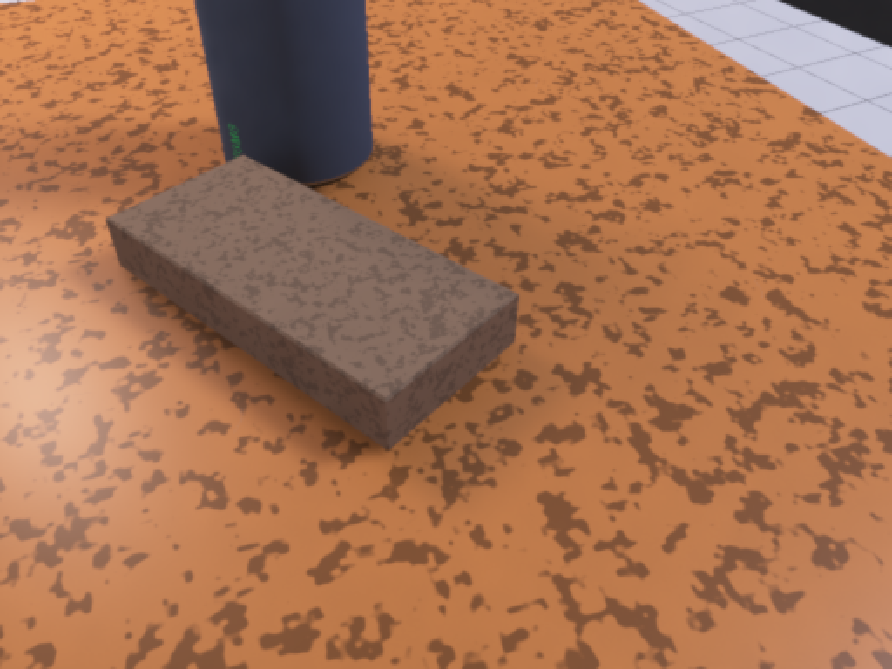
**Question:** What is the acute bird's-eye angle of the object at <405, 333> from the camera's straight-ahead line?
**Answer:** about 51°

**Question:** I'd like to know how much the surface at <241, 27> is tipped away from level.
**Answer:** about 90°

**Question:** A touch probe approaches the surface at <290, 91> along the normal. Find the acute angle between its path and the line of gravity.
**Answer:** about 90°

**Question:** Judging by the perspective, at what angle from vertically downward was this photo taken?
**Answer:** about 48°

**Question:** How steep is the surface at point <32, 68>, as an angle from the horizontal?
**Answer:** about 0°

